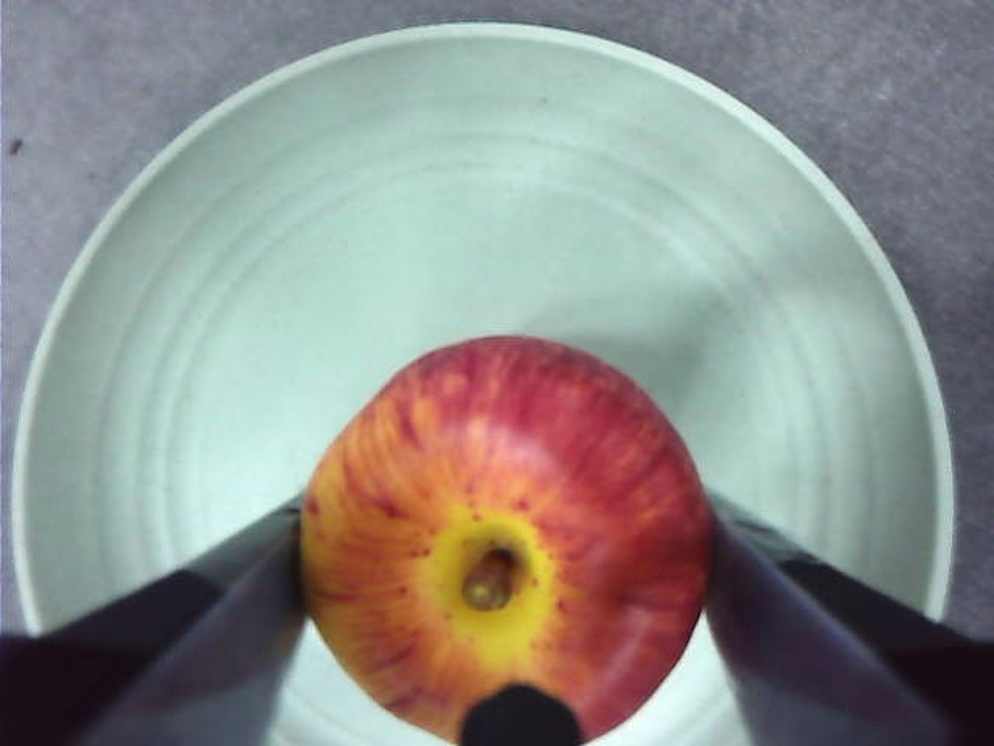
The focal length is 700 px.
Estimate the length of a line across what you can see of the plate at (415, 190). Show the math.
True size ≈ 19.3 cm
Edges: (44, 331), (912, 316)
Size in pixels = √((912 − 44)² + (331 − 316)²) = 868 px
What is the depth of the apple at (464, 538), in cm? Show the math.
True size ≈ 6.4 cm
Edges: (301, 542), (709, 533)
Size in pixels = √((709 − 301)² + (542 − 533)²) = 408 px
Depth = focal length × true size / size in pixels = 700 × 6.4 / 408 = 11.0 cm
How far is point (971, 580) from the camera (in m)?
0.160
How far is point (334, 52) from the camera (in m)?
0.166
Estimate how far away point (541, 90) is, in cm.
16.5
